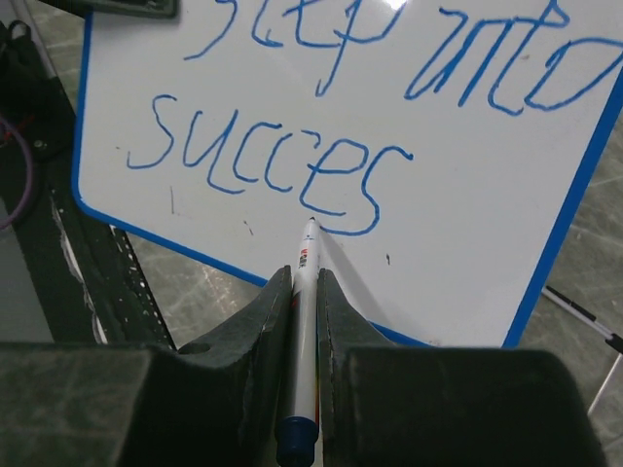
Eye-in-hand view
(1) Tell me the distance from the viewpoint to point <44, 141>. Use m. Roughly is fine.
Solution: 0.49
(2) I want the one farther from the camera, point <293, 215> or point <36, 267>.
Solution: point <36, 267>
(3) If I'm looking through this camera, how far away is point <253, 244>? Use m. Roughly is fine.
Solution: 0.22
